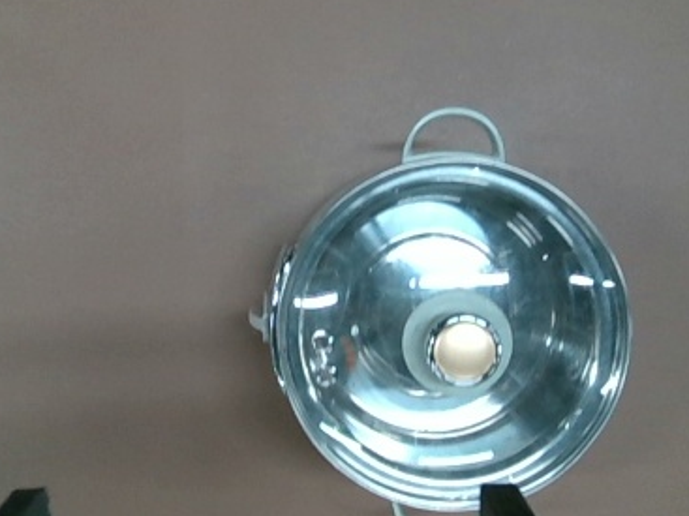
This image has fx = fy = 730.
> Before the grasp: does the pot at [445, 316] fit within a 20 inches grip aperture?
Yes
